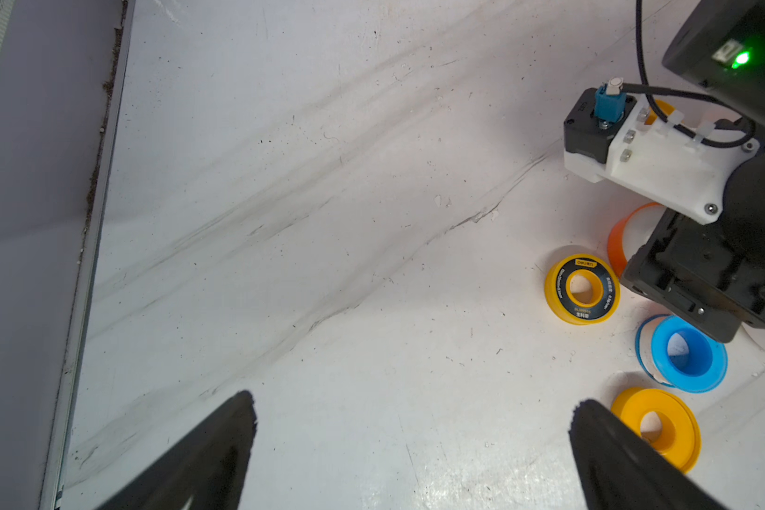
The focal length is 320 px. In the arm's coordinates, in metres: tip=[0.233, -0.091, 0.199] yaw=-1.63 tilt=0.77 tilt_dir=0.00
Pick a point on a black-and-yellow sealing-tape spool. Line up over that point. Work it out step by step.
Black-and-yellow sealing-tape spool: at (578, 312)
Spot straight below the gripper: (437, 370)
Offset right in the picture ~ 0.116 m
Offset up in the picture ~ 0.043 m
Picture right, in the arm's axes = (cos(yaw), sin(yaw)) = (cos(-1.63), sin(-1.63)) = (-0.059, -0.998)
Picture up, in the arm's axes = (-sin(yaw), cos(yaw)) = (0.998, -0.059)
Move = offset right * picture right + offset up * picture up = 0.116 * (-0.059, -0.998) + 0.043 * (0.998, -0.059) = (0.036, -0.118) m
New position = tip + move = (0.233, -0.091) + (0.036, -0.118) = (0.269, -0.209) m
Distance to move = sqrt(0.036**2 + (-0.118)**2) = 0.123 m
Lined up before moving (within 0.02 m)? 0.123 >= 0.02, so no
